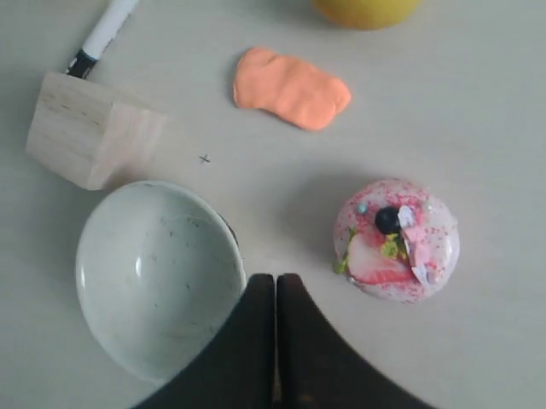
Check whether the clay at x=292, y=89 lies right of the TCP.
Yes.
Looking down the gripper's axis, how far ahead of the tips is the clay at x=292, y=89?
187 millimetres.
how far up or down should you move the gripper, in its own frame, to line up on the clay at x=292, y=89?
Up 38 millimetres.
